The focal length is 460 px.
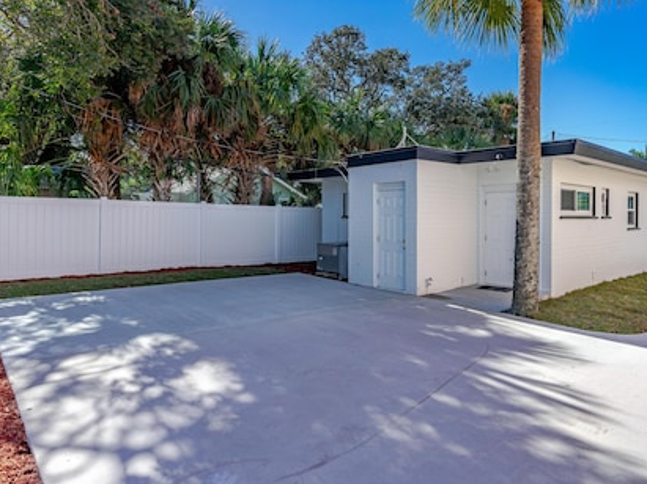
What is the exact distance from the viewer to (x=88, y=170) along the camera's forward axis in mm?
11814

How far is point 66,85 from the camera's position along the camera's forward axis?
922cm

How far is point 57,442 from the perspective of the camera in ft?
10.9

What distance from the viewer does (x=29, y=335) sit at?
6.10m

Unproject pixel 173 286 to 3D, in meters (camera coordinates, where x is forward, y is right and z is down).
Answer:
(9.77, -2.99, 0.89)

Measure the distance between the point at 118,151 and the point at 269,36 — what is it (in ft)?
16.2

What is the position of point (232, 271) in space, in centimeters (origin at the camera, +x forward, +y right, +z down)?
(1201, -226, 72)

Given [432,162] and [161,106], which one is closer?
[432,162]

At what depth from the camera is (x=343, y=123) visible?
13.7 meters

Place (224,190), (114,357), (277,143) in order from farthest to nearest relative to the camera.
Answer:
(224,190) → (277,143) → (114,357)

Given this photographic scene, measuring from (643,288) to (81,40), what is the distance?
1182 centimetres

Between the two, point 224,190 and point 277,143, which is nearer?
point 277,143

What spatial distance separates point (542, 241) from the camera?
8.28 metres

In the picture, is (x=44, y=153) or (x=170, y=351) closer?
(x=170, y=351)

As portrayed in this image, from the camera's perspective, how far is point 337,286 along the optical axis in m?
9.73

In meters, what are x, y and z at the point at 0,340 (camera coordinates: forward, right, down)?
(5.92, -3.76, 1.14)

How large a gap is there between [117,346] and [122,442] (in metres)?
2.49

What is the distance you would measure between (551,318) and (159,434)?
573 cm

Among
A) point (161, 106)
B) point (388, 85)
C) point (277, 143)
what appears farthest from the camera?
point (388, 85)

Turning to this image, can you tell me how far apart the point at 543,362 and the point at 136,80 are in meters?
9.78

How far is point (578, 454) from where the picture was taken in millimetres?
2868

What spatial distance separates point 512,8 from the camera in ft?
24.3

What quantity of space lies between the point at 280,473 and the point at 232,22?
36.4 feet
